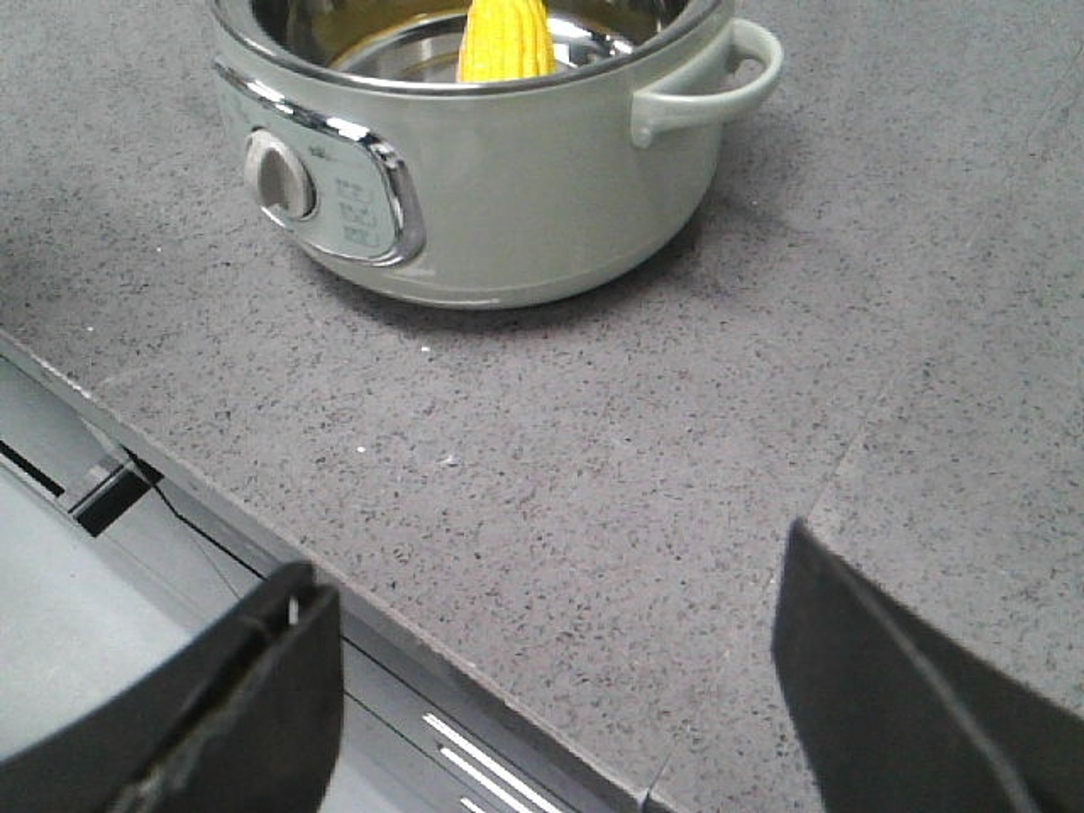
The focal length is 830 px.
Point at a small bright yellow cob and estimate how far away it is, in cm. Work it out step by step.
Position in the image: (505, 38)
Edge pixels: (463, 41), (551, 41)
Size in the image = 551 - 463 = 88 px
Physical size ~ 4.4 cm
Depth = focal length * physical size / size in the image = 830 * 4.4 / 88 = 41.5 cm
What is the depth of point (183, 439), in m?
0.38
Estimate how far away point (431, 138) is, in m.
0.31
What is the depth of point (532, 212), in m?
0.35
